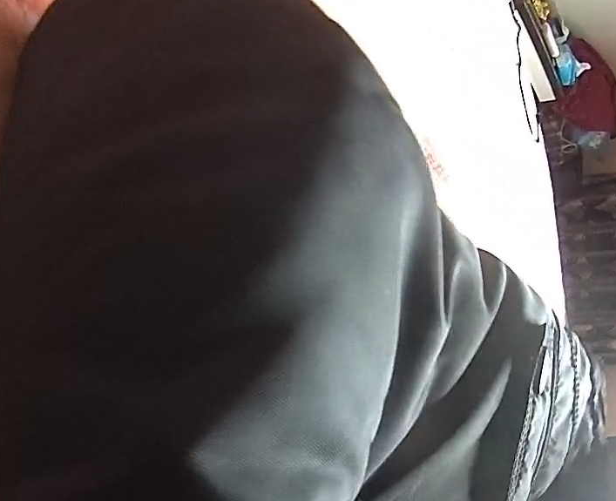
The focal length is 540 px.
<question>Which is nearer in depth, the spot at 506,232 or the spot at 266,54?</question>
<answer>spot at 266,54</answer>
<question>Do you think the spot at 180,11 or the spot at 422,116 is closer to the camera?</question>
<answer>spot at 180,11</answer>
<question>Which is further off, the spot at 305,226 or the spot at 533,84?</question>
<answer>spot at 533,84</answer>
<question>Along the viewing direction, how far away is the spot at 17,38 (metres)? Leave out the unit.</question>
<answer>0.119</answer>
<question>The spot at 305,226 and the spot at 533,84: distance (metres)? Leave out the unit.</question>
<answer>1.917</answer>
